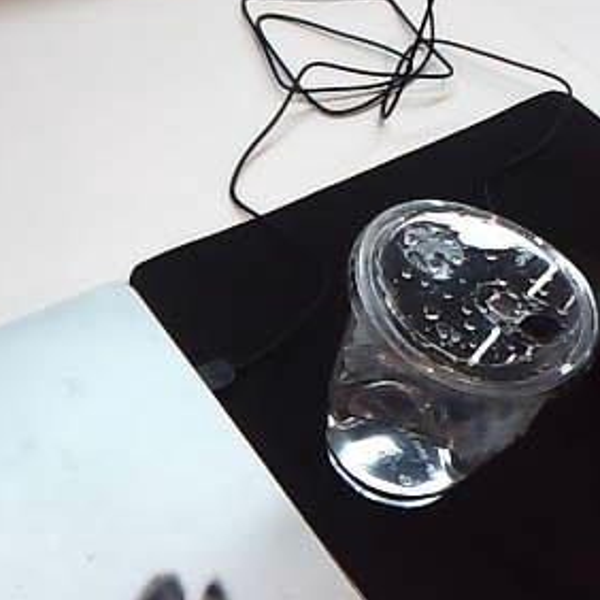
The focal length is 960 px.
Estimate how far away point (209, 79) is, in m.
0.62
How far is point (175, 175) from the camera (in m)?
0.56
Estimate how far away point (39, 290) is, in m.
0.48
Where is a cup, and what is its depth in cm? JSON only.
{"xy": [471, 328], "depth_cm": 35.7}
